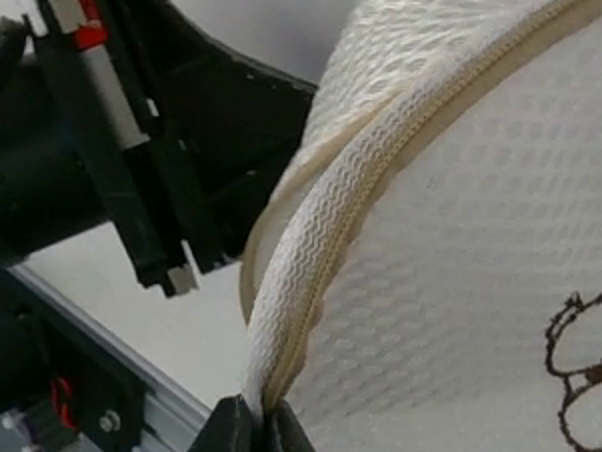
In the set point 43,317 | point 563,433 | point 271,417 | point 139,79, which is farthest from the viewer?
point 43,317

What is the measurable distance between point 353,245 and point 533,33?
1.86 inches

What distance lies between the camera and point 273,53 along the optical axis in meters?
0.326

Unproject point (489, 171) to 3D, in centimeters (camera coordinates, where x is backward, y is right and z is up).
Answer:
(-14.1, 3.3, 0.9)

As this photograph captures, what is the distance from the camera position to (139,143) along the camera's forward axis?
0.710ft

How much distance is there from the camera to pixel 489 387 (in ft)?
0.522

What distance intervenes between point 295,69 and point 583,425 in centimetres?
19.3

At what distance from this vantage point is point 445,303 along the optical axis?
14.7cm

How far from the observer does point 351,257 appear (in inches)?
5.31

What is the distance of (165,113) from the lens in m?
0.225

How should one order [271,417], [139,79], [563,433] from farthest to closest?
[139,79]
[563,433]
[271,417]

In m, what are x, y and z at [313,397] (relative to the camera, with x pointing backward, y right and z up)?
(-0.140, 0.002, -0.031)

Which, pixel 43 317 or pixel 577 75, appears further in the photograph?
pixel 43 317

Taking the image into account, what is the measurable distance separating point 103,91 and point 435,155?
0.351ft

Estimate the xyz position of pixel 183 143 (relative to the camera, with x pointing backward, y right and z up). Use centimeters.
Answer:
(-22.8, -3.4, 2.4)

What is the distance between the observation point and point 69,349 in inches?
19.01

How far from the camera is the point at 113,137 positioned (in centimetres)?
21.1

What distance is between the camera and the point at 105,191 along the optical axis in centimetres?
21.5

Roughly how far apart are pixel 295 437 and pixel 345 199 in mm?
40

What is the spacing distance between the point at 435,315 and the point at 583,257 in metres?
0.035

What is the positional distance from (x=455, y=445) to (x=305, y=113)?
0.122m

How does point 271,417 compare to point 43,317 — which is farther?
point 43,317
